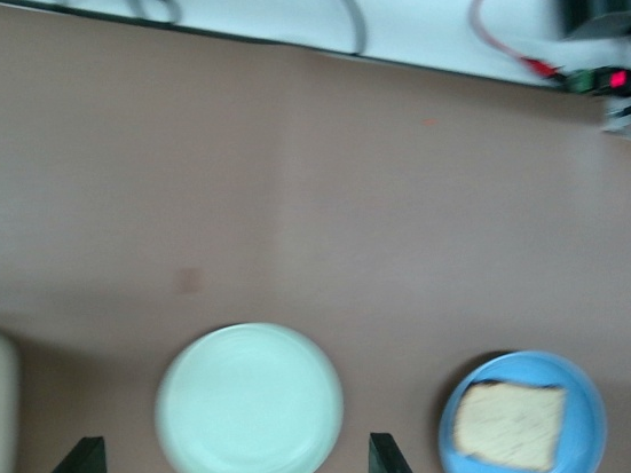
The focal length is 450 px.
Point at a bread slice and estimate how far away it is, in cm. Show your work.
Pixel: (507, 424)
Edge pixels: (501, 465), (514, 384)
Apparent size = sqrt((514 - 501)^2 + (465 - 384)^2) = 82 px
Actual size ≈ 9.8 cm
Depth = focal length * actual size / apparent size = 450 * 9.8 / 82 = 53.8 cm
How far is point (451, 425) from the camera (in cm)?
52.1
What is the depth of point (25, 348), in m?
0.506
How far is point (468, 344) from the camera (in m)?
0.541
